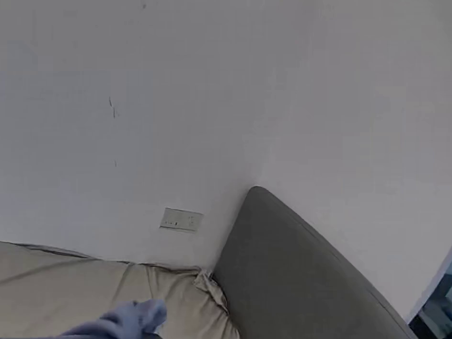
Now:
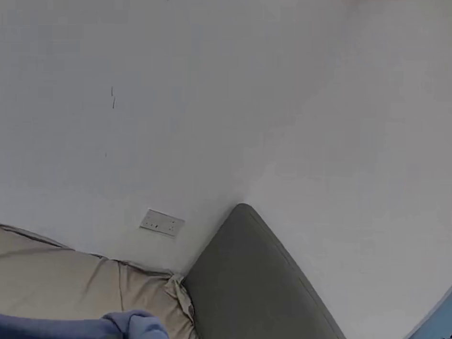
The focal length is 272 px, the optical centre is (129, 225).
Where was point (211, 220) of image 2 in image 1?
[228, 210]
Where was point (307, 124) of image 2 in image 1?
[300, 99]
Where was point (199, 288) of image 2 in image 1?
[229, 278]
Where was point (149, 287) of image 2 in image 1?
[179, 285]
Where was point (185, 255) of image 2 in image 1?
[210, 248]
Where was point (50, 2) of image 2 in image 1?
[41, 31]
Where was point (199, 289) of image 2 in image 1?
[229, 280]
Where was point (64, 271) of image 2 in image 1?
[94, 279]
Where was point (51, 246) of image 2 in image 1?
[78, 259]
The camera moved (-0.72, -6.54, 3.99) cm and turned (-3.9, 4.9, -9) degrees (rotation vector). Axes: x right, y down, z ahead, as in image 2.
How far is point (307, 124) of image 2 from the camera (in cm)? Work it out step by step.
In image 1: (300, 99)
Lens distortion: too large to triangulate
Estimated depth: about 85.1 cm
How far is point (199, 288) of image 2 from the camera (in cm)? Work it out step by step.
In image 1: (229, 278)
Lens distortion: too large to triangulate
Estimated depth: about 114.6 cm
